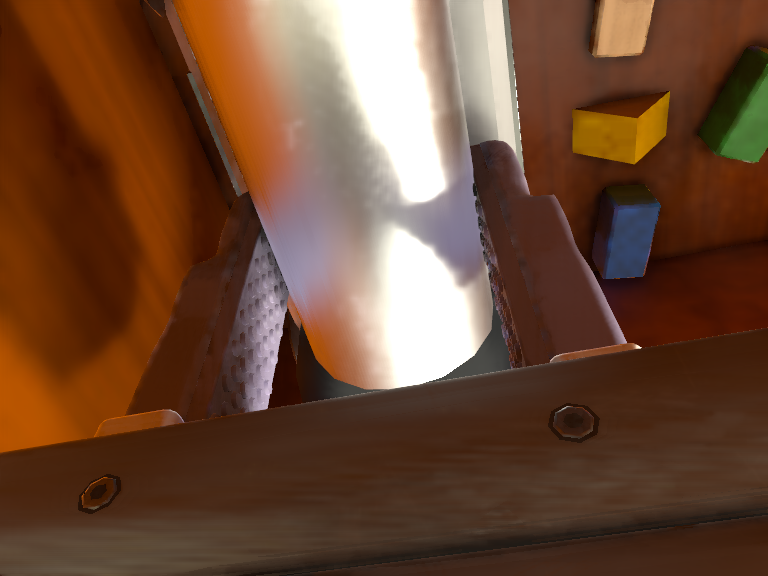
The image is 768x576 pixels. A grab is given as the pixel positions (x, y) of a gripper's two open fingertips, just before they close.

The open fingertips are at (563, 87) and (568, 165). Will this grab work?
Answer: No

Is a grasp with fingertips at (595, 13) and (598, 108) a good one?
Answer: No

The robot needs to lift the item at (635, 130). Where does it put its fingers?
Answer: [[621, 164], [625, 85]]

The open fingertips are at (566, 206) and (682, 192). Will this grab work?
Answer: Yes

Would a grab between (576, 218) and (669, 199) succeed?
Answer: Yes

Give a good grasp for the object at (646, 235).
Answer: [[564, 232], [674, 214]]

